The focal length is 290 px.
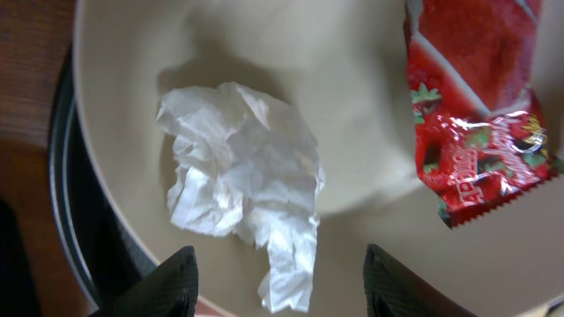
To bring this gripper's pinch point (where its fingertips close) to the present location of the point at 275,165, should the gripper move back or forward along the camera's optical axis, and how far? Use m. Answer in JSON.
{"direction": "forward", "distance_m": 0.021}

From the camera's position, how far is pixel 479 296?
13.1 centimetres

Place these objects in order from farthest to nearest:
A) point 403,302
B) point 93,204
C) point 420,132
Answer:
point 93,204, point 420,132, point 403,302

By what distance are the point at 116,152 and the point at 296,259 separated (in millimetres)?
83

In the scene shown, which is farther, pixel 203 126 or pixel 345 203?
pixel 345 203

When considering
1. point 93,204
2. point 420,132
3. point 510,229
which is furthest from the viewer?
point 93,204

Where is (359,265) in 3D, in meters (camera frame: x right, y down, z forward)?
(0.042, 0.057, 0.155)

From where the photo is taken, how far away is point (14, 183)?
16.6 centimetres

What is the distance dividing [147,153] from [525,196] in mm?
174

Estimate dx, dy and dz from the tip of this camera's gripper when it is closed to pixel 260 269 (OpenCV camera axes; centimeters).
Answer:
(-1.0, 1.7, 3.7)

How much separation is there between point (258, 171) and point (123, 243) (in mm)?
117

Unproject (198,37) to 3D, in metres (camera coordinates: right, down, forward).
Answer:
(-0.035, -0.051, 0.119)

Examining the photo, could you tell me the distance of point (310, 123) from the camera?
137 mm

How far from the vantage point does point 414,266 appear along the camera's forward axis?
0.482ft

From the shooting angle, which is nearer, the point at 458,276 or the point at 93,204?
the point at 458,276

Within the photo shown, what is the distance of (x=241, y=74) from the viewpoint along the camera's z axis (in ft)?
0.422

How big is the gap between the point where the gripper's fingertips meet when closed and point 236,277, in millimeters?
43

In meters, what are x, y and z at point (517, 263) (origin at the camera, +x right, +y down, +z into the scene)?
(0.107, 0.048, 0.129)

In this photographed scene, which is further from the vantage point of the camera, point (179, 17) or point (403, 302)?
point (179, 17)

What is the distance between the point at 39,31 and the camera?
13.2cm

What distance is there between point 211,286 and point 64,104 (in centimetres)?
10.1

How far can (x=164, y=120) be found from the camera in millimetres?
115

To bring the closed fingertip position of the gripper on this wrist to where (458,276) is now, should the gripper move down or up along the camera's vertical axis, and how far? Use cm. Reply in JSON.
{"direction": "down", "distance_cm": 2.3}

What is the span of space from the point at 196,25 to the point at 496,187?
145 mm

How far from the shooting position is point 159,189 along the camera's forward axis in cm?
12.3

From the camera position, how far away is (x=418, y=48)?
0.318ft

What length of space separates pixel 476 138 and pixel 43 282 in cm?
27.3
